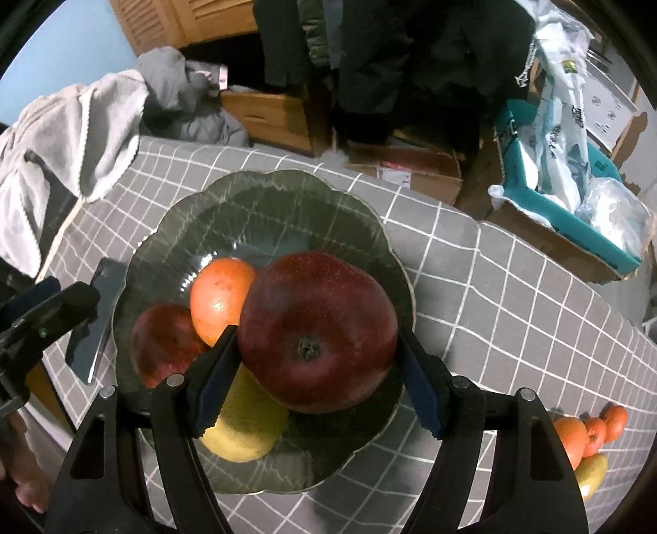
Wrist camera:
- The yellow pear at pixel (244, 427) and the smaller red apple at pixel (164, 343): distance? (in cm) Use a full sentence.
- The 3D distance between the yellow pear at pixel (244, 427) and the smaller red apple at pixel (164, 343) comes to 8.3cm.
- Now determine: the smaller red apple at pixel (164, 343) or the point at (479, 148), which is farther from the camera? Use a full sentence.
- Comparing how far the smaller red apple at pixel (164, 343) and the point at (479, 148) are from the camera, the farther is the point at (479, 148).
- Is the checked cloth at pixel (513, 296) in front of the big dark red apple at pixel (318, 335), as seen from the camera?
- No.
- Is the point at (266, 123) less than 93cm out from the lens?
- Yes.
- The point at (456, 150) and the yellow pear at pixel (244, 427): which is further from the camera? Use a full sentence.
- Of the point at (456, 150) and the yellow pear at pixel (244, 427), the more distant from the viewpoint is the point at (456, 150).
